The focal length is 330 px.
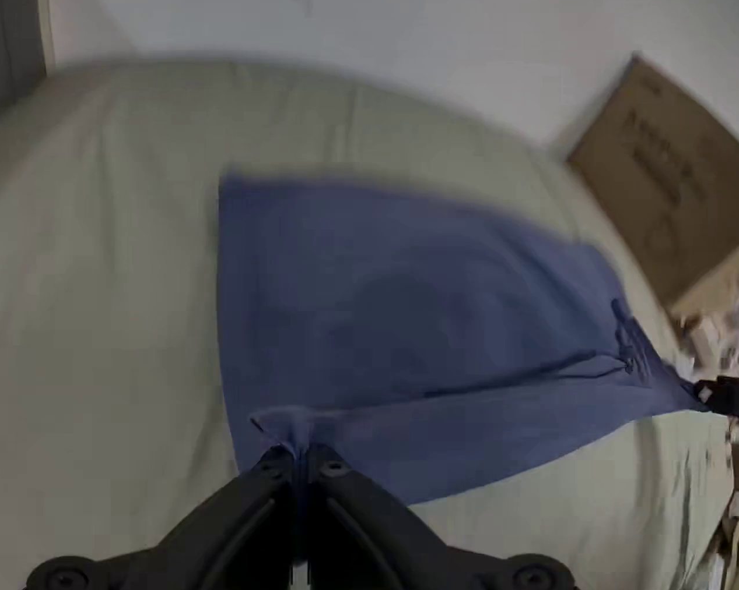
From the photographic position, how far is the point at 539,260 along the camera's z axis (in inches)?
15.87

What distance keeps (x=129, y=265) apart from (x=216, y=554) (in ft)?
0.774

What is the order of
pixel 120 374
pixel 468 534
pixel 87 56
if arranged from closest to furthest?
pixel 120 374 < pixel 468 534 < pixel 87 56

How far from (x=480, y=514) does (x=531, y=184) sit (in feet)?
2.005

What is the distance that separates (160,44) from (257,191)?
24.21 inches

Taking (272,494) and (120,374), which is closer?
(272,494)

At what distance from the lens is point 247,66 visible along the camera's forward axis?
531mm

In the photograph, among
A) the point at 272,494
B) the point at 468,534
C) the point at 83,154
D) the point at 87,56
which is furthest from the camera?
the point at 87,56

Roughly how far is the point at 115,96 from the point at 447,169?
531 millimetres

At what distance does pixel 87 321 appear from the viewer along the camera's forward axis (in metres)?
0.172

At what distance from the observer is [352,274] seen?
27.7 cm

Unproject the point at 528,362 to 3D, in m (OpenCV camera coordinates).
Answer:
(0.155, 0.061, 0.296)

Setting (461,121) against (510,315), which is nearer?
(510,315)

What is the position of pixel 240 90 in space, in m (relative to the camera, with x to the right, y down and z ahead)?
(-0.192, -0.340, 0.447)

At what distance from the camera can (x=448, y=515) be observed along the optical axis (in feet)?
0.650

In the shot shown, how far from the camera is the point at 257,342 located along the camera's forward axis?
0.212 meters

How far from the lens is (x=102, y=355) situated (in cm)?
16.4

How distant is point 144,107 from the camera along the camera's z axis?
34.7cm

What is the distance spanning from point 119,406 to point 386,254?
0.247 meters

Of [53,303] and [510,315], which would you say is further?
[510,315]

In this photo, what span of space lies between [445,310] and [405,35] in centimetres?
69.2

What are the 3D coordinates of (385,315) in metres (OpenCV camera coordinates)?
(0.013, 0.017, 0.265)

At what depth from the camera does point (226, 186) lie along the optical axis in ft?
0.960
